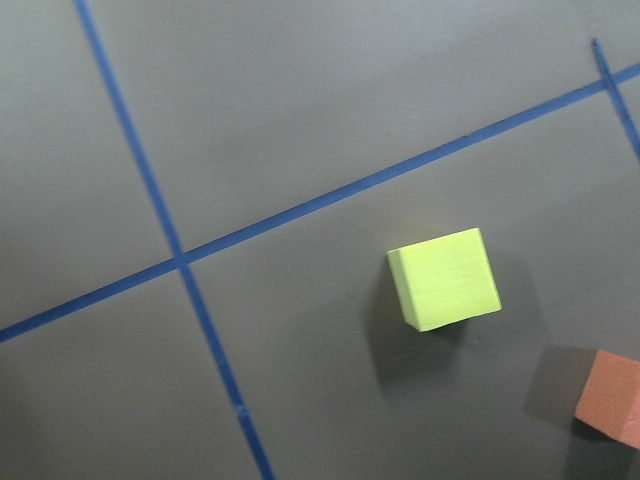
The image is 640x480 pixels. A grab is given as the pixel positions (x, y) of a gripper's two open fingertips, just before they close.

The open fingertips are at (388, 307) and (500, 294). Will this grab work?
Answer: Yes

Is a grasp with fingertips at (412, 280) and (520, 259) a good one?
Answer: No

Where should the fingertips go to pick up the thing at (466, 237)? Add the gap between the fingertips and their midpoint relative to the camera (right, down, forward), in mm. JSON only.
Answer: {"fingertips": [[416, 227], [457, 329]], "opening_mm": 86, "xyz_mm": [92, 28, 366]}

